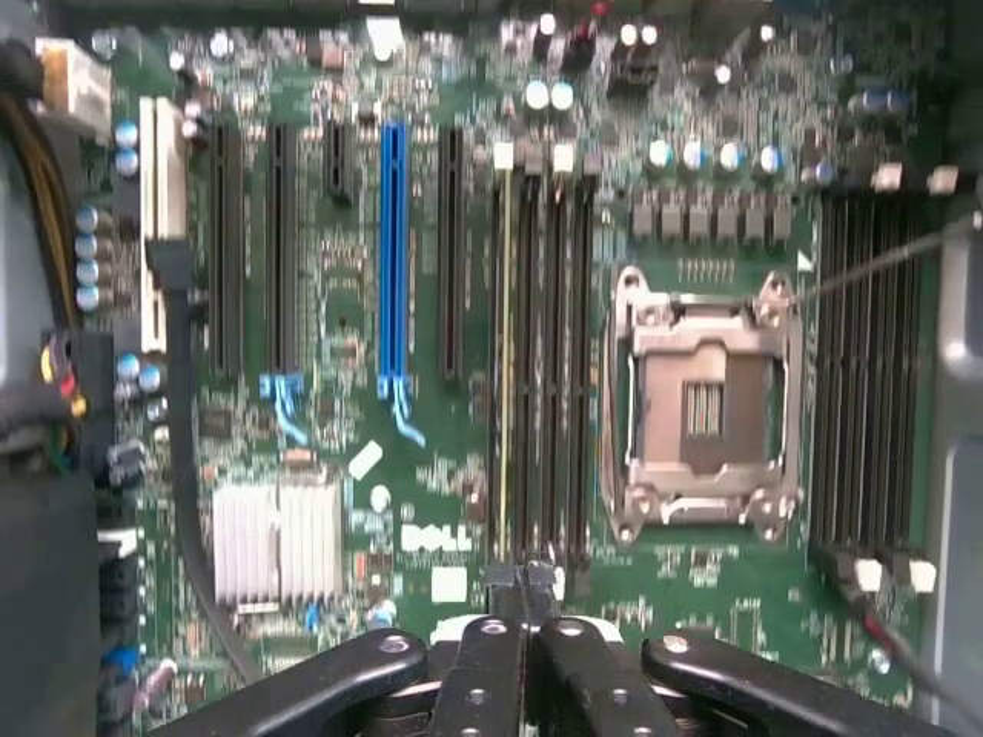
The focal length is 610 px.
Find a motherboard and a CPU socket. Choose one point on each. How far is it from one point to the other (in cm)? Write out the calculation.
Motherboard: at (510, 254), depth: about 22.3 cm
CPU socket: at (701, 369), depth: about 22.6 cm
Gap across the image: about 8.3 cm
Depth gap = 22.6 - 22.3 = 0.3 cm
Straight-line distance = sqrt(gap across the image^2 + depth gap^2) = sqrt(8.3^2 + 0.3^2) = 8.3 cm
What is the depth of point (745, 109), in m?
0.23
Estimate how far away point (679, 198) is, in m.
0.23
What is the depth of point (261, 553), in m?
0.22
